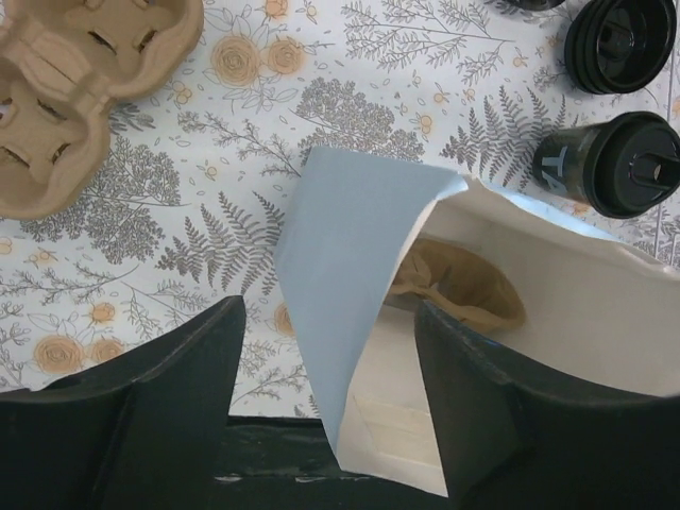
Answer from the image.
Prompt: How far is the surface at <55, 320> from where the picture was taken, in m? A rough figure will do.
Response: 0.37

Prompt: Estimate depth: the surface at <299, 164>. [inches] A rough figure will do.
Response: 15

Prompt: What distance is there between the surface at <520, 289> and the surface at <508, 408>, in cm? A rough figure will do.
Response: 34

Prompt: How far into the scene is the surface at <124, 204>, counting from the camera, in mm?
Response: 354

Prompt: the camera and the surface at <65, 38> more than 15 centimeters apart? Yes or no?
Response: yes

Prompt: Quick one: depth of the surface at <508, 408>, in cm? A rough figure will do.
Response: 7

